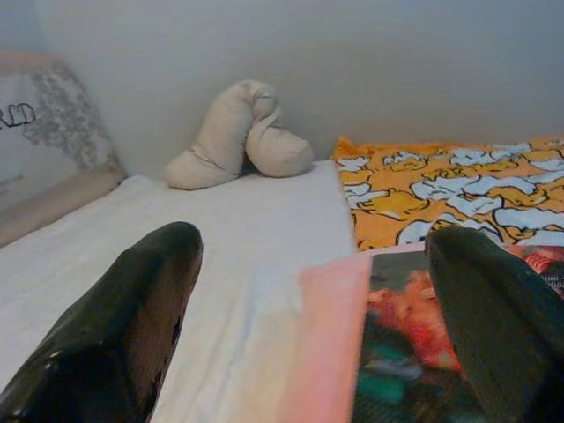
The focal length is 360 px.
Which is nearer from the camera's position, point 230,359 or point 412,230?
point 230,359

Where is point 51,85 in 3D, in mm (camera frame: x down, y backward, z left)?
(-400, -1120, 725)

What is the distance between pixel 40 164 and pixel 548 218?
4.038ft

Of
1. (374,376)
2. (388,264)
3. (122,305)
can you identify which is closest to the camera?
(122,305)

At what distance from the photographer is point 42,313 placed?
1.810 ft

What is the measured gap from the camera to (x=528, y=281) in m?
0.068

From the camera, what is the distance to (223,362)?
401 mm

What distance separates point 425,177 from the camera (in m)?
0.912

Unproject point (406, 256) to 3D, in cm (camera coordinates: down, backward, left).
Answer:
(3.3, -28.3, -9.5)

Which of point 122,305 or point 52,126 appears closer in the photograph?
point 122,305

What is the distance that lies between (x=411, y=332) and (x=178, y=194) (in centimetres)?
96.3

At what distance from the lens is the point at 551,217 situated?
61.7 centimetres

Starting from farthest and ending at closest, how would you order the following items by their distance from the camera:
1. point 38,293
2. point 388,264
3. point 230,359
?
point 38,293 > point 230,359 > point 388,264

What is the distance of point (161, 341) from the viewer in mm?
74

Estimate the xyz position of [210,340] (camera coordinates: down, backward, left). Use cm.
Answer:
(15.4, -43.9, 9.0)

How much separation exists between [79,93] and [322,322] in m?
1.306

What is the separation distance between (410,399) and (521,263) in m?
0.130

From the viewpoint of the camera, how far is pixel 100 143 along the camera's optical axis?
1.296 m

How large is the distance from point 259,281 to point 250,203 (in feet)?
1.241

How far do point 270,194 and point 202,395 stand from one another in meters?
0.648

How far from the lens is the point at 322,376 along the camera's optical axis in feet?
0.741

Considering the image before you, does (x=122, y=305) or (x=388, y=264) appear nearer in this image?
(x=122, y=305)

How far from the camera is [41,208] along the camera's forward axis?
39.82 inches
